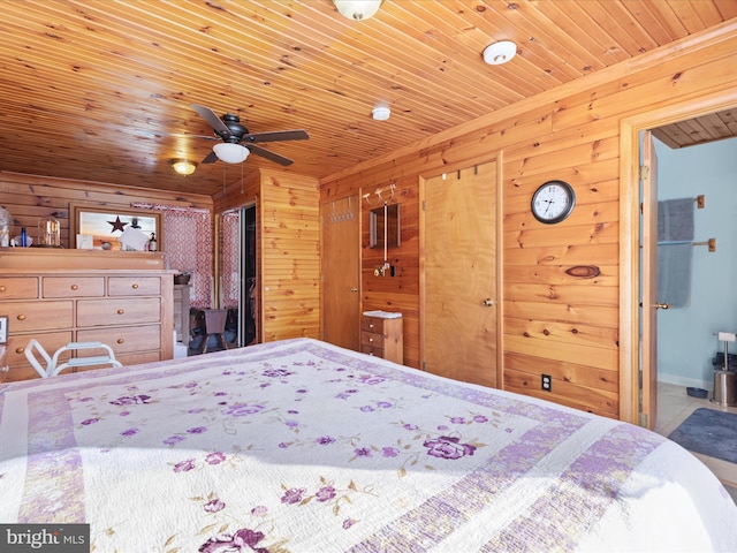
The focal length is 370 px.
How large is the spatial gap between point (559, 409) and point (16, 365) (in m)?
2.90

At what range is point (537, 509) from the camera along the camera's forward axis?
2.26 ft

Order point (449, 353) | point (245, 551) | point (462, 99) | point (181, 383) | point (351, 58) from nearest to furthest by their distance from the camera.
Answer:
point (245, 551) → point (181, 383) → point (351, 58) → point (462, 99) → point (449, 353)

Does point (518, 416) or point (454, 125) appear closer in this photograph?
point (518, 416)

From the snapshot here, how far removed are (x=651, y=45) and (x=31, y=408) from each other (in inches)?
130

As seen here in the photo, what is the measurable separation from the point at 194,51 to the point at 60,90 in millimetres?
1203

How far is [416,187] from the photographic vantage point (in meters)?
3.64

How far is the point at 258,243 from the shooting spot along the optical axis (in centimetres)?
462

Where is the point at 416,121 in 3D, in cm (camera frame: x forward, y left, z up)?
(313, -40, 131)

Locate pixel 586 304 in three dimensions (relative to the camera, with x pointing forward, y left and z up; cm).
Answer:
(242, -142, -18)

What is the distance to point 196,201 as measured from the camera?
602cm

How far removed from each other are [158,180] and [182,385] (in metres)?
4.58

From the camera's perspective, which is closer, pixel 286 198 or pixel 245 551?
pixel 245 551

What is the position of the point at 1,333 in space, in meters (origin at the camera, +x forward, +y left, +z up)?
(2.16, 2.14, -0.33)

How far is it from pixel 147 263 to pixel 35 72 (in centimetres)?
148

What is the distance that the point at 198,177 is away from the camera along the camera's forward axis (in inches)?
195

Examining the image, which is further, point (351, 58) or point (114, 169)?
point (114, 169)

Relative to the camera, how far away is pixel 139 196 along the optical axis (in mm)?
5523

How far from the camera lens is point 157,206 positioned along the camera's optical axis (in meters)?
5.63

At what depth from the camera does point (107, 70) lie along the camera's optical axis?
7.53 ft

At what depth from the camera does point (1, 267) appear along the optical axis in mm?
2561

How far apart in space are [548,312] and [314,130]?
2.44m

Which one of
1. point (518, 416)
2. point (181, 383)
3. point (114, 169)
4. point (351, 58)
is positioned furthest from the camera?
point (114, 169)
